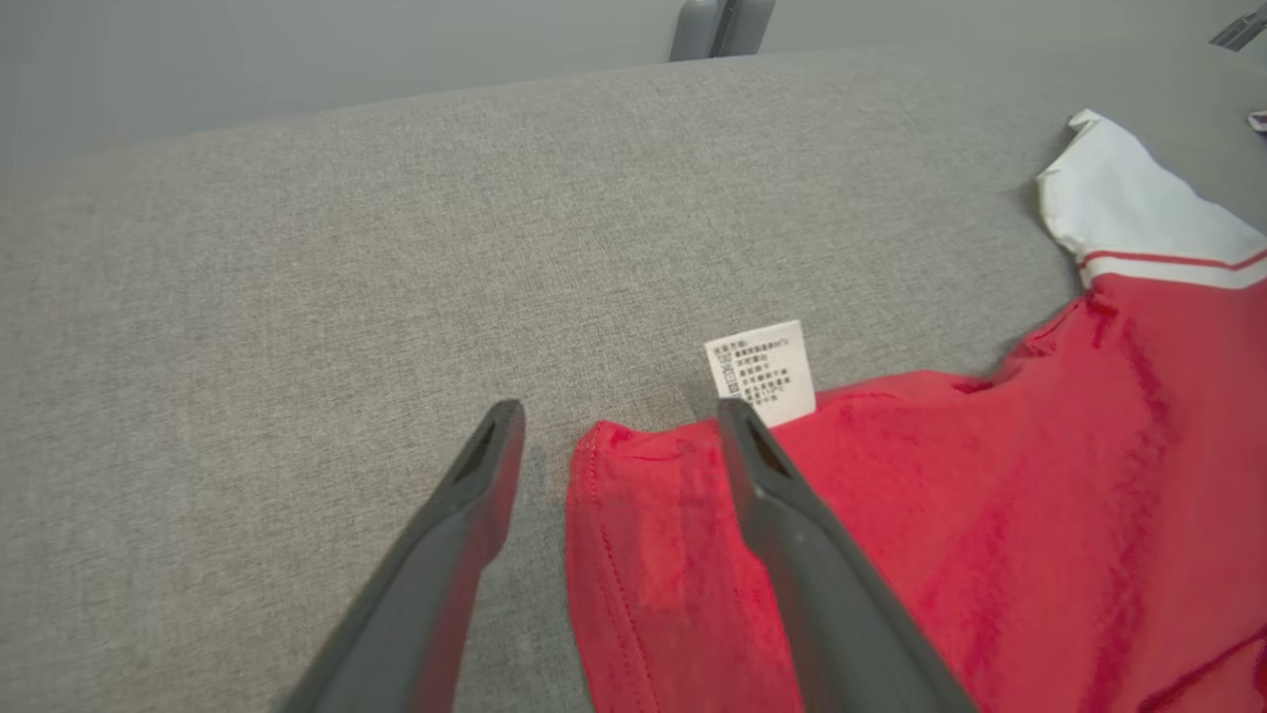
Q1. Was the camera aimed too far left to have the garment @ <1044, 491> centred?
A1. yes

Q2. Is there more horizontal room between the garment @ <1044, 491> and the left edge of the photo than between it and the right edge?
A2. yes

